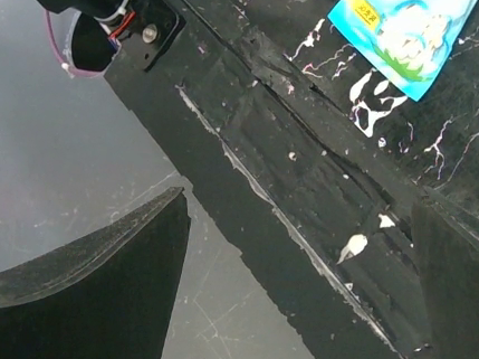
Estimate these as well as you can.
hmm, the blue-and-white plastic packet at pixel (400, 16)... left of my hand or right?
Right
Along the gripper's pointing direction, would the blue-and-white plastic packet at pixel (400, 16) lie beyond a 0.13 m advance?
Yes
